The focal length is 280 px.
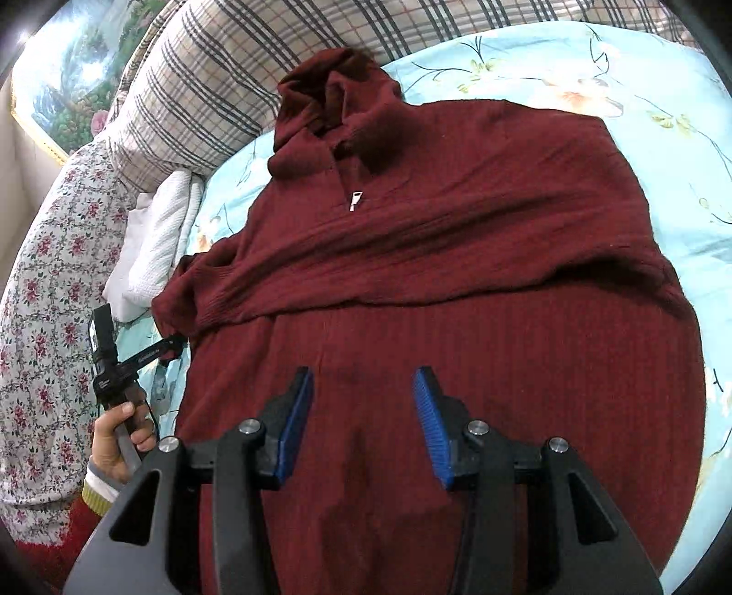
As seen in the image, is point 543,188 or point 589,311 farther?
point 543,188

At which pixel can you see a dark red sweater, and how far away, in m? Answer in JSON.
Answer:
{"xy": [457, 256], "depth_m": 0.175}

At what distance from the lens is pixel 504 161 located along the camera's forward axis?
178 mm

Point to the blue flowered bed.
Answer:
(663, 68)

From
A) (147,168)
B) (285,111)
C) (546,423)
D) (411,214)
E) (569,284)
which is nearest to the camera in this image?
(546,423)

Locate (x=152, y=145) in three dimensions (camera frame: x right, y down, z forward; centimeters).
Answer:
(-48.0, -35.1, 43.3)

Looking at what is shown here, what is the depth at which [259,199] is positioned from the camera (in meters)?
0.353

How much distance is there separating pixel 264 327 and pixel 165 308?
0.173 meters

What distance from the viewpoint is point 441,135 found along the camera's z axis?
23.2 centimetres

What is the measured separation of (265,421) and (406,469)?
9.3cm

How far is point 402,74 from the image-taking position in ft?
0.933

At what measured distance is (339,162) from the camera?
29.2cm

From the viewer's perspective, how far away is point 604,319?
106 millimetres

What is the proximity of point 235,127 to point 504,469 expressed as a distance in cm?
58.8

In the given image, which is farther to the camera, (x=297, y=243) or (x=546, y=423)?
(x=297, y=243)

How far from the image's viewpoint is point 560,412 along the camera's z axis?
0.103 meters

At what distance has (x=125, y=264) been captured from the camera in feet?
1.673

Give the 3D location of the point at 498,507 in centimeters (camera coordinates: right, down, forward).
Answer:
(3.6, 5.6, 5.5)

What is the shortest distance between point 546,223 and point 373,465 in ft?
0.579
